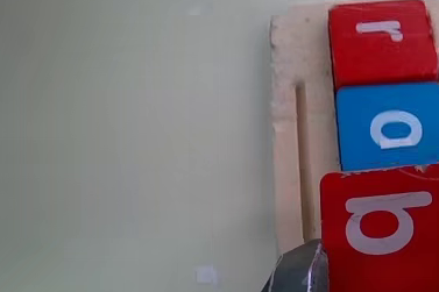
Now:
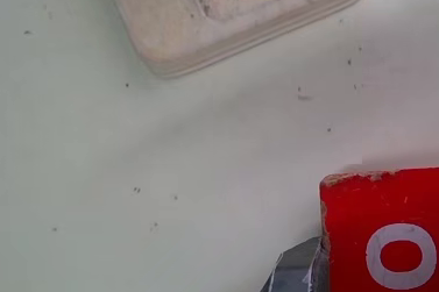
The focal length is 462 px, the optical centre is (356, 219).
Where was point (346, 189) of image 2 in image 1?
moved
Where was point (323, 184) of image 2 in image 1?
moved
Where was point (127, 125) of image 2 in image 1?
out of view
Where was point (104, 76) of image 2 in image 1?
out of view
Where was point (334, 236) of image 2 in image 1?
moved
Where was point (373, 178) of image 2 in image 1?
moved
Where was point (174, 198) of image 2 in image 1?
out of view
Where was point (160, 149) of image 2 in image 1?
out of view
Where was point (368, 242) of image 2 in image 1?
moved
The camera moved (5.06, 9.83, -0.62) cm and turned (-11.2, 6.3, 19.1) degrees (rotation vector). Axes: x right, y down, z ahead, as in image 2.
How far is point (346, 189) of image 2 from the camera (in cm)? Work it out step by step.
Same point in image 1: it moved, so can't triangulate
Estimated depth ≈ 9.4 cm
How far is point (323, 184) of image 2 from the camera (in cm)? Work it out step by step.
Same point in image 1: it moved, so can't triangulate
Estimated depth ≈ 9.5 cm
